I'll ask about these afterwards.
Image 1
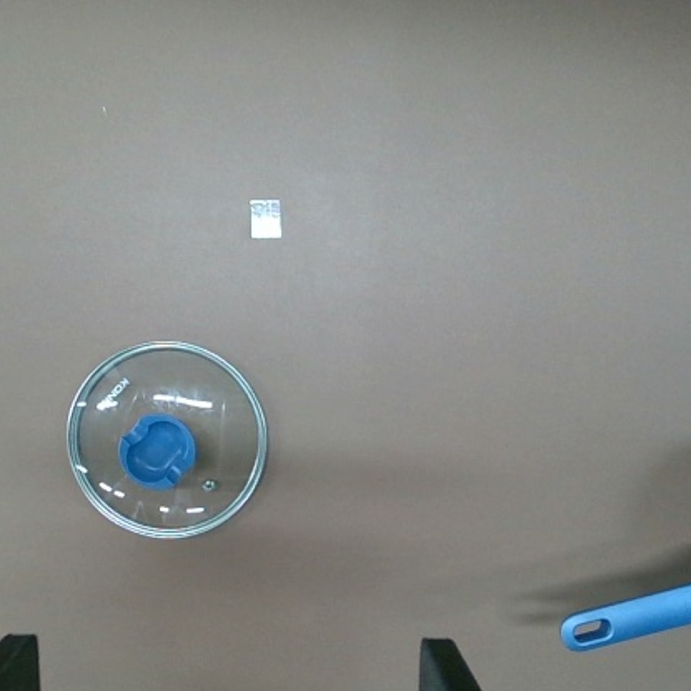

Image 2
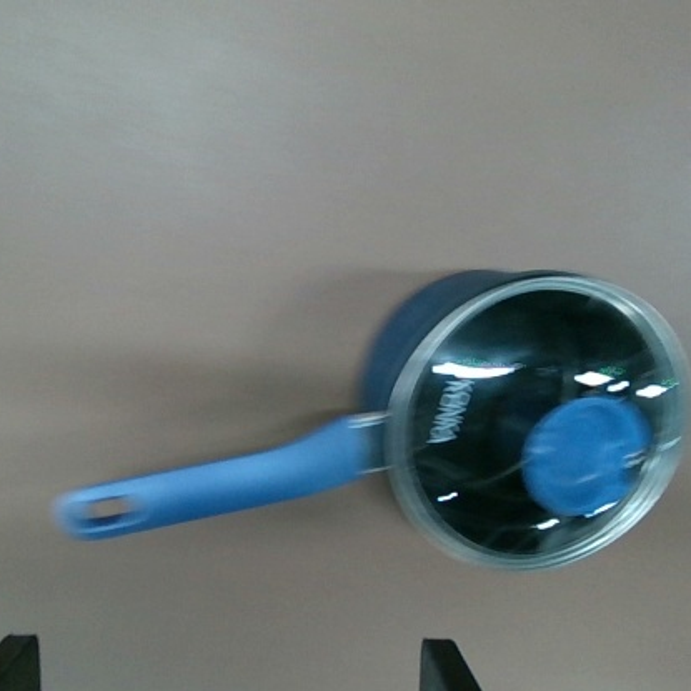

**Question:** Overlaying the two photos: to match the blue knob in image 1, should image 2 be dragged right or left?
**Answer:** left

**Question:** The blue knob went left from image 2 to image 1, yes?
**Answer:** yes

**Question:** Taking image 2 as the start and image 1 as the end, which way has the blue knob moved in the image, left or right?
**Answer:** left

